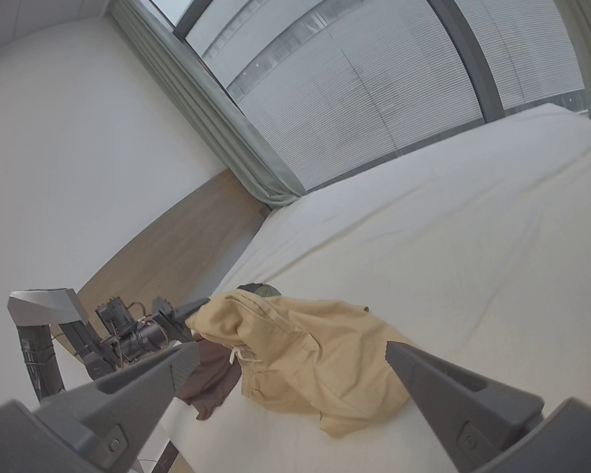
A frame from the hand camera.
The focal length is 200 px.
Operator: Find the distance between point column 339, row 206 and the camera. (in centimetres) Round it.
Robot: 94 cm.
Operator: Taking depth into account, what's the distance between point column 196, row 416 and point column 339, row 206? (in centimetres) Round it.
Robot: 96 cm.
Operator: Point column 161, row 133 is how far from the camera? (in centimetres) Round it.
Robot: 113 cm.
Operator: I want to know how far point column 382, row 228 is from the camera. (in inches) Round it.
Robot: 24 in.
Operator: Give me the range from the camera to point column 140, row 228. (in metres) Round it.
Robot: 0.90 m.
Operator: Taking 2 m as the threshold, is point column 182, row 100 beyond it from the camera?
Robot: Nope.
